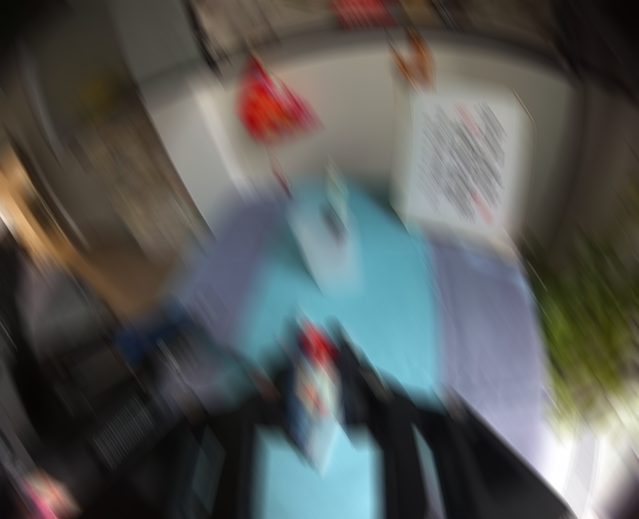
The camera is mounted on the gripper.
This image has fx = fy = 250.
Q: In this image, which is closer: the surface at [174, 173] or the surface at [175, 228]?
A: the surface at [174, 173]
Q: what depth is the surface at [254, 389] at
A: 7.4 centimeters
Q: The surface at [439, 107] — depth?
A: 26.8 centimeters
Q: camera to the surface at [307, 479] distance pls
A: 18.3 centimeters
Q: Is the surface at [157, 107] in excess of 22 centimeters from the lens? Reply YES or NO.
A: YES
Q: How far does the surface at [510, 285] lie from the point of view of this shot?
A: 26.7 centimeters
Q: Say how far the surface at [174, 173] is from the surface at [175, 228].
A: 39.2 centimeters
